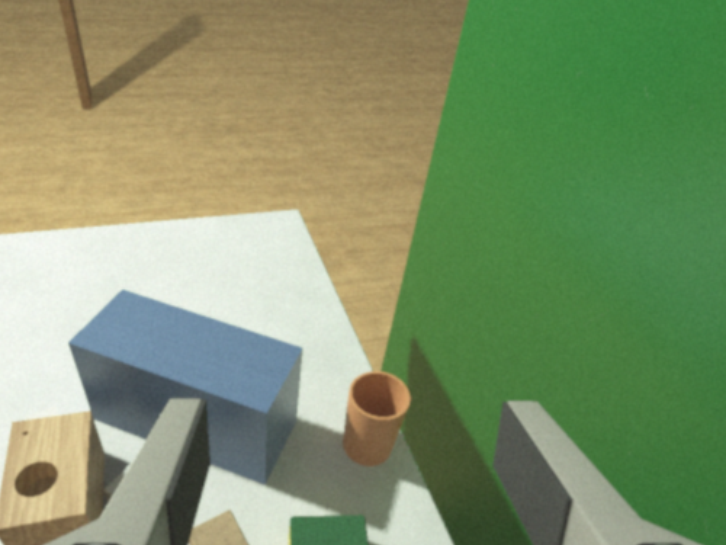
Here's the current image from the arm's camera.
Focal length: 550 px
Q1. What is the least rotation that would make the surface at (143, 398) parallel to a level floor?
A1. 90°

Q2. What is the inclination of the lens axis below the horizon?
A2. 38°

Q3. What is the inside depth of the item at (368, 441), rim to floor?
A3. 0.073 metres

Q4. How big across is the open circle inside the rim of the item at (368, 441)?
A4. 0.048 metres

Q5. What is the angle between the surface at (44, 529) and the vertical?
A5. 1°

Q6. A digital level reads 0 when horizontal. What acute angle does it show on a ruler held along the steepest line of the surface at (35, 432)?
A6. 1°

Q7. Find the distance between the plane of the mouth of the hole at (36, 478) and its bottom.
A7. 0.023 metres

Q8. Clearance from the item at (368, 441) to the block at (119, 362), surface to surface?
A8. 0.045 metres

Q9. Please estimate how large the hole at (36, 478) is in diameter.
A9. 0.030 metres

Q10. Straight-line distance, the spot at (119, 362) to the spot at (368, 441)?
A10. 0.216 metres

